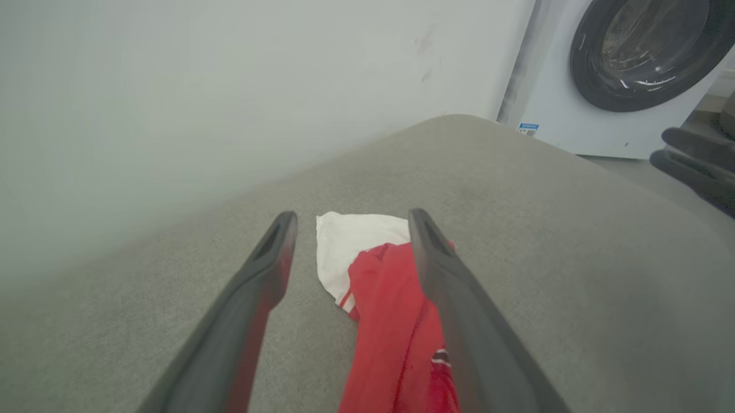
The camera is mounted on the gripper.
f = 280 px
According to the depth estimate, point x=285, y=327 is 24.3 cm from the camera.
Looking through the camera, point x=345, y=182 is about 42.1 cm away.
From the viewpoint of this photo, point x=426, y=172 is 43.8 cm away.
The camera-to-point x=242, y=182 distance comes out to 55.6 cm.
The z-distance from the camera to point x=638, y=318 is 27.0 cm.
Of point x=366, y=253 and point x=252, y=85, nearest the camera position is point x=366, y=253.
